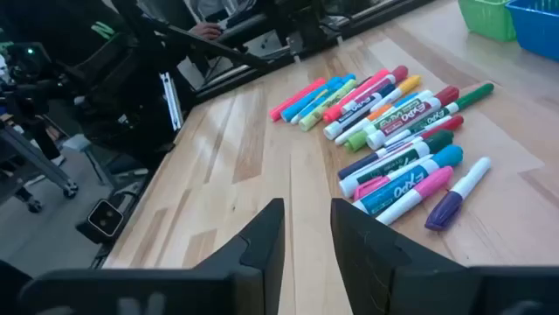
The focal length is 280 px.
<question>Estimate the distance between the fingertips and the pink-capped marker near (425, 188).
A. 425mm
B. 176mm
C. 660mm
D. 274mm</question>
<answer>B. 176mm</answer>
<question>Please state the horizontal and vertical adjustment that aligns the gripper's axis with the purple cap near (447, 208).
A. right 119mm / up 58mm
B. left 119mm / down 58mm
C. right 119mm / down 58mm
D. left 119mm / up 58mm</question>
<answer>C. right 119mm / down 58mm</answer>
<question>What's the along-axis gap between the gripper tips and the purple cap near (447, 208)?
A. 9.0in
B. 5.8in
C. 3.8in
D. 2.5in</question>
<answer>C. 3.8in</answer>
